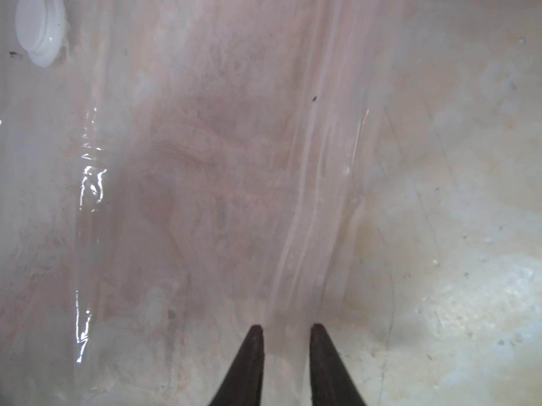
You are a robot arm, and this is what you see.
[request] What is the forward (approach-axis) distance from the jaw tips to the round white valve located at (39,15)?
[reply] About 16.5cm
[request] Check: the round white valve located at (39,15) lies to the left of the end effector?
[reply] Yes
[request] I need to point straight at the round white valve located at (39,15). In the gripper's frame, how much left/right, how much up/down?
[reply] Left: 19.2cm, up: 13.1cm
